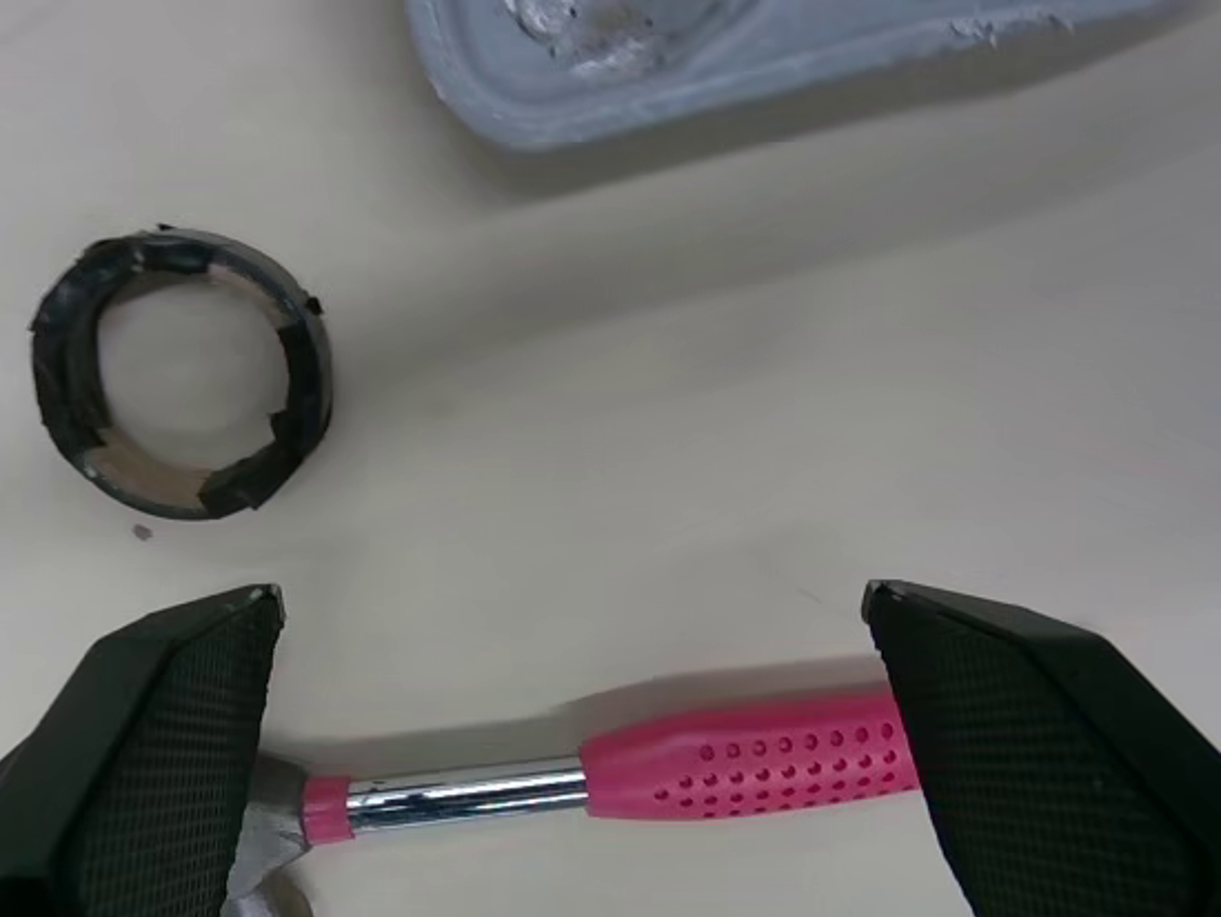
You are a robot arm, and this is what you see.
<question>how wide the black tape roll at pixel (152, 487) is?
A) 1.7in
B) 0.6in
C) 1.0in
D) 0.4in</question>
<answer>A)</answer>
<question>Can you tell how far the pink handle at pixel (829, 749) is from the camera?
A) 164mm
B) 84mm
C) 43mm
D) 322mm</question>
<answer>A)</answer>
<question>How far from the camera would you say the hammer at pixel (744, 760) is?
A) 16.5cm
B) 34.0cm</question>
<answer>A)</answer>
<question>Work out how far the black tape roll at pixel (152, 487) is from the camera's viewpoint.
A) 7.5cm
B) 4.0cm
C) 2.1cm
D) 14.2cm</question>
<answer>D)</answer>
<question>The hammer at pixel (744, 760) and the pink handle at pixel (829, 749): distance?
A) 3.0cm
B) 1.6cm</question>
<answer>B)</answer>
